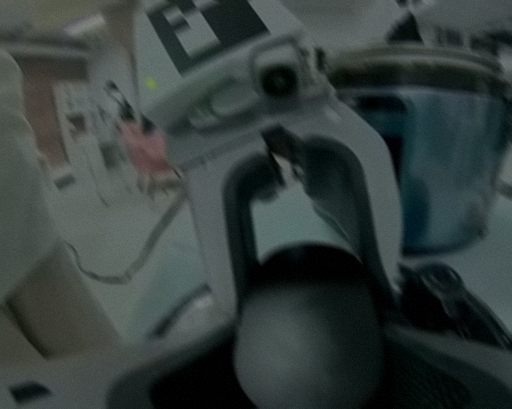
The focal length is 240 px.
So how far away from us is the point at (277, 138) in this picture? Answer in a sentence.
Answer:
The picture puts the point at (277, 138) at a depth of 14.2 centimetres.
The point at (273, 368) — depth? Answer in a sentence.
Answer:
From where the picture was taken, the point at (273, 368) is about 6.7 centimetres away.
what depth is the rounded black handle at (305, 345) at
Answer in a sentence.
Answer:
From where the picture was taken, the rounded black handle at (305, 345) is about 7.1 centimetres away.
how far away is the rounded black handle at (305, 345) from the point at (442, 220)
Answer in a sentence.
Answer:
The 3D distance between the point at (442, 220) and the rounded black handle at (305, 345) comes to 19.5 centimetres.
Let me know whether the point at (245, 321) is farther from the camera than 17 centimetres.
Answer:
Nope.
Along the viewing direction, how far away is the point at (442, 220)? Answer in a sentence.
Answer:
The point at (442, 220) appears at a camera distance of 17.9 centimetres.
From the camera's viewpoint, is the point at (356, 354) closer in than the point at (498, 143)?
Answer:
Yep.
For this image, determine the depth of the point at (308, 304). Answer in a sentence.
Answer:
The picture puts the point at (308, 304) at a depth of 8.7 centimetres.
